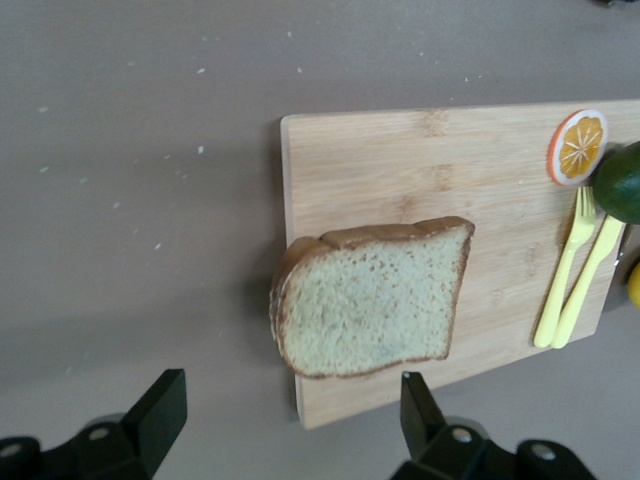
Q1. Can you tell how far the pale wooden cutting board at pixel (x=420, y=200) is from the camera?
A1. Roughly 26.9 cm

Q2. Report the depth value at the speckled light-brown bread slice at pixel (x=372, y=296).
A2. Roughly 26.1 cm

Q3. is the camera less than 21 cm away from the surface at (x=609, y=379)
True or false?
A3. False

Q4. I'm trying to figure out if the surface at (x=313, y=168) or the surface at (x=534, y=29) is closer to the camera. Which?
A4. The surface at (x=313, y=168)

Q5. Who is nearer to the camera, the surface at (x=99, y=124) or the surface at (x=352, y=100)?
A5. The surface at (x=99, y=124)

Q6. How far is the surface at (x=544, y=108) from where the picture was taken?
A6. Roughly 27.7 cm

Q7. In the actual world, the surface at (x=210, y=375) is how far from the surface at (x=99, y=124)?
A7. Roughly 17.8 cm

